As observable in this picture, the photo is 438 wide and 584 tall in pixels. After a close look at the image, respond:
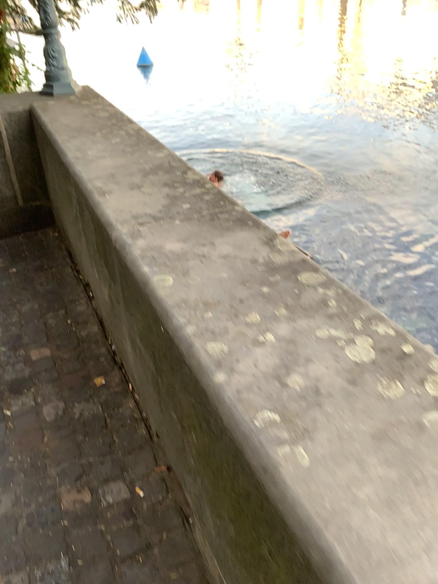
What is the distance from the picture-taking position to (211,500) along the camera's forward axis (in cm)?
116

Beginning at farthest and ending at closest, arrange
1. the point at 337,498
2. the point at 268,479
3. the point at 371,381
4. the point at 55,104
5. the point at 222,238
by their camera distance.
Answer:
1. the point at 55,104
2. the point at 222,238
3. the point at 371,381
4. the point at 268,479
5. the point at 337,498

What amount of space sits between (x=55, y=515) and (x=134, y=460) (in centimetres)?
29

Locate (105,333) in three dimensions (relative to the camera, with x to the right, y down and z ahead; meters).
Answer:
(-0.51, 0.19, 2.33)

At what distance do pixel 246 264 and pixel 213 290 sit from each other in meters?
0.14

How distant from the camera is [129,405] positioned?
75.5 inches

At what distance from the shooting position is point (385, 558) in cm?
66

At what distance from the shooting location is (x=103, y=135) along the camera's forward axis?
2.40m

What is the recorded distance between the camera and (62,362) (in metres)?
2.18

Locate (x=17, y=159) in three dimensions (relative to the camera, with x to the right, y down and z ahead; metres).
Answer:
(-1.23, -0.81, 3.13)

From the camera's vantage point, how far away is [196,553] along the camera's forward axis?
1407 mm

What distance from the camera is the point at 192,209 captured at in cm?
164

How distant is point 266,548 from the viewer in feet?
2.78

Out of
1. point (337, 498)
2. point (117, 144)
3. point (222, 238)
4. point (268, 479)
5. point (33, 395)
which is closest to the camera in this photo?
point (337, 498)

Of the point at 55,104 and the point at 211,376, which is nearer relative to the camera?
the point at 211,376

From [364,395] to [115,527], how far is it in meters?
0.96

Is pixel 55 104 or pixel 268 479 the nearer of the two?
pixel 268 479

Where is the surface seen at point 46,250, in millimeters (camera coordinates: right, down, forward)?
(-1064, -258, 3154)

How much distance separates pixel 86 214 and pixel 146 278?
0.77 meters

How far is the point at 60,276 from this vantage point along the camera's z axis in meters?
2.85

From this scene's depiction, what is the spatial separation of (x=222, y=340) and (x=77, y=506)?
2.88ft

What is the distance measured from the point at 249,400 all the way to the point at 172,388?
13.6 inches
